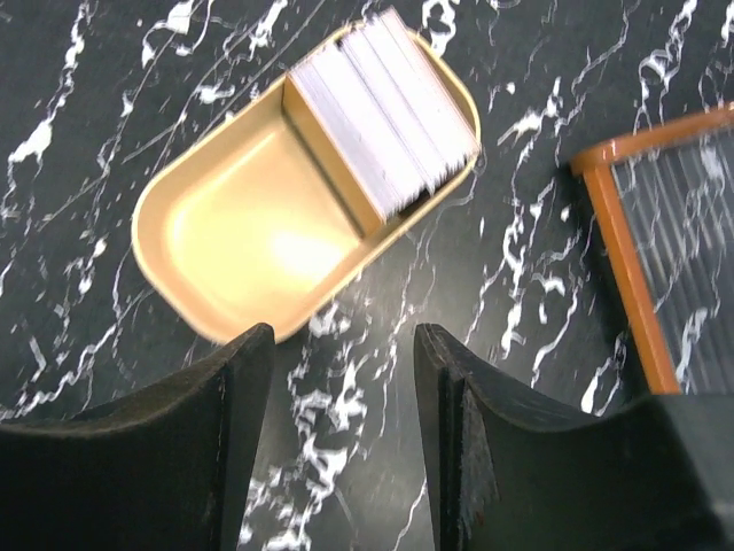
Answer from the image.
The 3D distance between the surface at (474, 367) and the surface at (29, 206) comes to 27 cm.
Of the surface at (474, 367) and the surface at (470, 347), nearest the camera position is the surface at (474, 367).
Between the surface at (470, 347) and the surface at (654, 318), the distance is 12 cm.
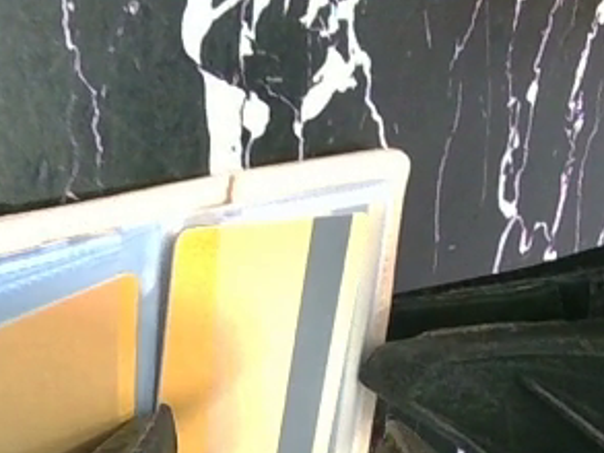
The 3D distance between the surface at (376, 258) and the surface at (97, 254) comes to 8 cm.
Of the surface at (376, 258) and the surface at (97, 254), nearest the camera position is the surface at (97, 254).
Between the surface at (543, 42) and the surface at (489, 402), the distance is 12 cm.
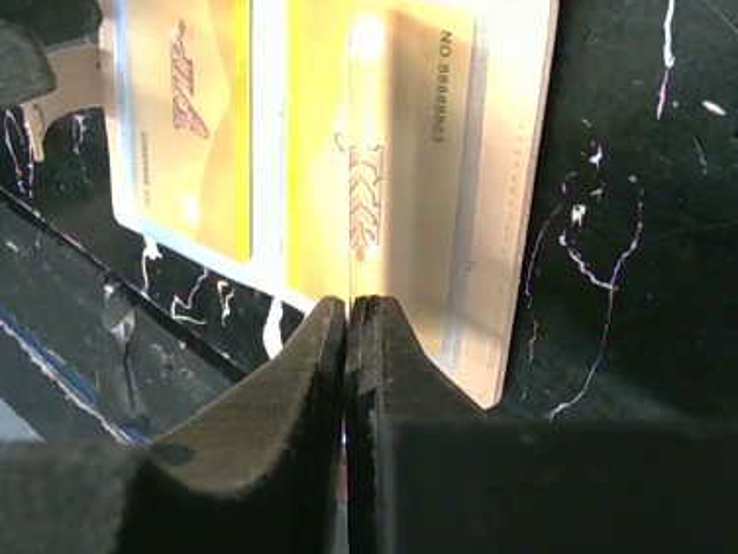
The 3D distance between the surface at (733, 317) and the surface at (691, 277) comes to 1 cm.
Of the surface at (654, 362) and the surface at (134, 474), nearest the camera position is the surface at (134, 474).
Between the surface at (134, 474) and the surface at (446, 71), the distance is 14 cm.
